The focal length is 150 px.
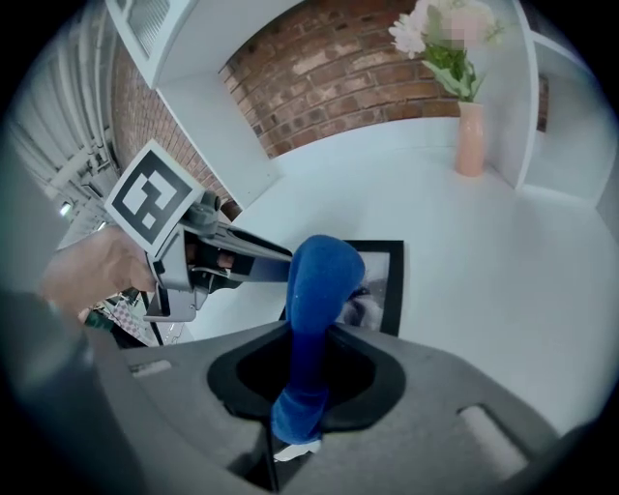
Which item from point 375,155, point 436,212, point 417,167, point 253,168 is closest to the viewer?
point 436,212

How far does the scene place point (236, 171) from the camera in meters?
0.435

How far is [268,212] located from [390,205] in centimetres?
29.2

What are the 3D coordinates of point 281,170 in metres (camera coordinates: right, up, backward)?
(-0.121, 0.319, -0.562)

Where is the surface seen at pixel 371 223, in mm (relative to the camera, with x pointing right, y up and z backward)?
(87, 33, -199)

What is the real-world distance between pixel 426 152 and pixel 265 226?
1.470ft

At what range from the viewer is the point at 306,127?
45.7cm

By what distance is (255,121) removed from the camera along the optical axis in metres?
0.484

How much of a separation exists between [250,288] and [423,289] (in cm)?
22.0

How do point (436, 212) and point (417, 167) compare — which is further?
point (417, 167)

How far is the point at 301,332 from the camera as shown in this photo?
90 millimetres

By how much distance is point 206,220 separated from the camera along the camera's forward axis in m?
0.113

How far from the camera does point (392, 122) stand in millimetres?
294

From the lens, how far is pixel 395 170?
27.0cm

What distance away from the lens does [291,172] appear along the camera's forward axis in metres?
0.548

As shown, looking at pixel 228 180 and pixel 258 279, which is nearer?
pixel 258 279

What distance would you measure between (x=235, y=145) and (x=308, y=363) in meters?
0.602
